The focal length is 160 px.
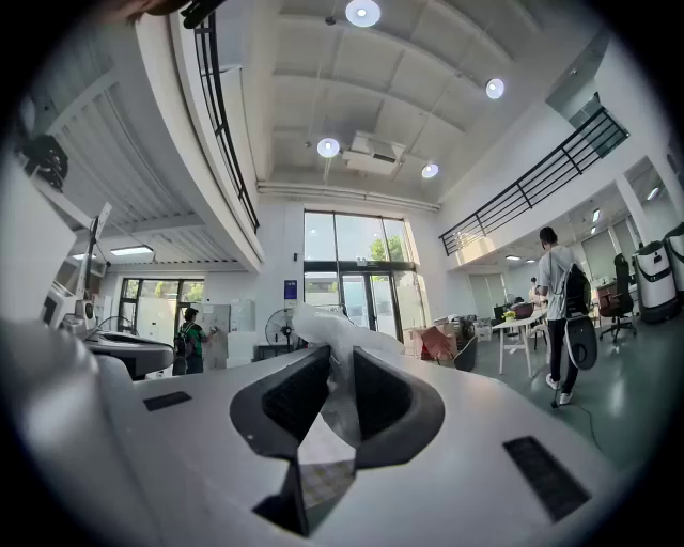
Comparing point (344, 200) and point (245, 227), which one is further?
point (344, 200)

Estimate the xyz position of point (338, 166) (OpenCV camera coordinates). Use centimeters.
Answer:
(-12.8, -337.1, 466.7)

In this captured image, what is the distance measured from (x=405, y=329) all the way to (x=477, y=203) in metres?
4.33

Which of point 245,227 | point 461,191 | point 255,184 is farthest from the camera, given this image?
point 461,191

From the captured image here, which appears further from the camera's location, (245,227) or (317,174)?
(317,174)

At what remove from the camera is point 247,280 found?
11.433ft

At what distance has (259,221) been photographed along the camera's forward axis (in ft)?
13.04

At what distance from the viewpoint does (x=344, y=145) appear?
3.80m

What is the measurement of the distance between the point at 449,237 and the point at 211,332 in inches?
281.89

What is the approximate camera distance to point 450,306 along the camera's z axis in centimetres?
453.8

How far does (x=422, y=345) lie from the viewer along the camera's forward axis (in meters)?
2.87

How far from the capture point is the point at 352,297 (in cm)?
433.0

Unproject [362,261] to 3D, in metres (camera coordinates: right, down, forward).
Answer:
(0.595, -0.287, 4.643)

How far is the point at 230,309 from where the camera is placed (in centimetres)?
292.6

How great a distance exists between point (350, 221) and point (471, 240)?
387.9 centimetres

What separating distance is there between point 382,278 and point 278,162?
479.5 cm

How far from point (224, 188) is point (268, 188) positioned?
2876mm

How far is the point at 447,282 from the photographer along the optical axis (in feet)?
15.68

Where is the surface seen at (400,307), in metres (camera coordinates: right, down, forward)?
(1.683, 1.048, 4.495)

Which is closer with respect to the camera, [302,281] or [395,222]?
[302,281]

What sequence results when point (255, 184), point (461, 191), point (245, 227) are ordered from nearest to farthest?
point (245, 227) < point (255, 184) < point (461, 191)

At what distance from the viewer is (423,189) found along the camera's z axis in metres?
5.68

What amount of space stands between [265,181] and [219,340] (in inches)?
161.64
